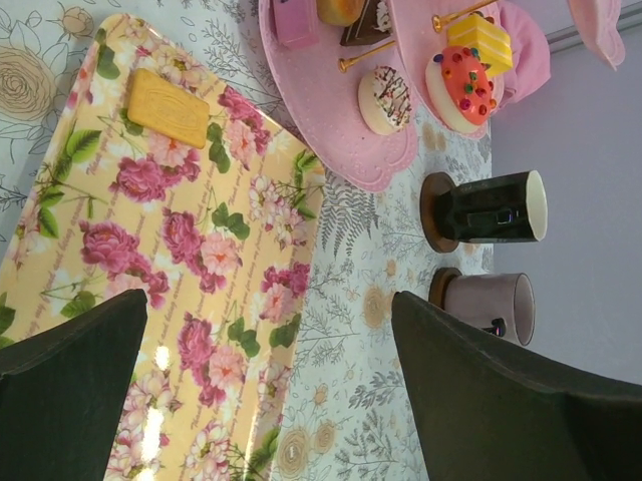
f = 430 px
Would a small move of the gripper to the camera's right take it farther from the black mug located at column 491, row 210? No.
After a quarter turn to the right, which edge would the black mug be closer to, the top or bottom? Bottom.
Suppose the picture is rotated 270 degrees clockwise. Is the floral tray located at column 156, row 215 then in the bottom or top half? Bottom.
